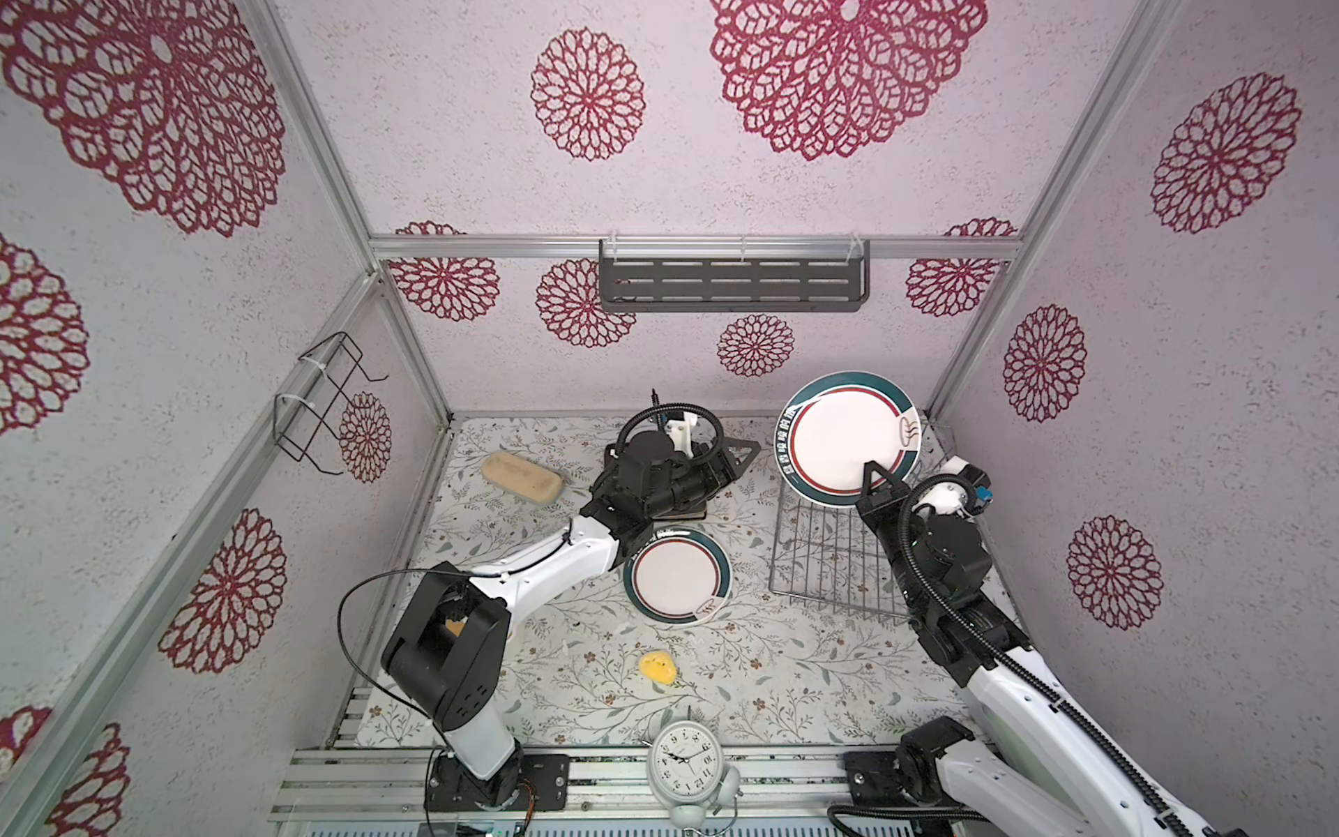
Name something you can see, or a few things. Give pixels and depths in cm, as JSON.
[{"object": "white alarm clock", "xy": [686, 769], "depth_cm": 73.4}, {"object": "tan sponge block", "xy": [509, 472], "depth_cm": 107.6}, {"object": "yellow small piece", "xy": [658, 667], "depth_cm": 84.1}]
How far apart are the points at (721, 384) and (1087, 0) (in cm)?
81.4
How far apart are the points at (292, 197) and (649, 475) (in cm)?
68.3
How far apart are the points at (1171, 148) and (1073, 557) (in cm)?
60.9
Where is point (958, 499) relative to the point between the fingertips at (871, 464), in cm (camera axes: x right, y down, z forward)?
6.7, 4.2, -9.9
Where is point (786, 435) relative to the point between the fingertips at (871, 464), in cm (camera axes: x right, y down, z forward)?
-10.8, -4.4, 5.2
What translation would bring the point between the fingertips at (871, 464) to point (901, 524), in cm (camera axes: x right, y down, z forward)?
-3.6, 6.3, -17.4
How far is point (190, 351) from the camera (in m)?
0.606
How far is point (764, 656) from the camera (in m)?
0.879
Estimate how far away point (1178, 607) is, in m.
0.697
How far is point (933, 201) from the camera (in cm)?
90.3
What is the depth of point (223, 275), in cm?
65.1
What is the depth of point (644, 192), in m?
0.880
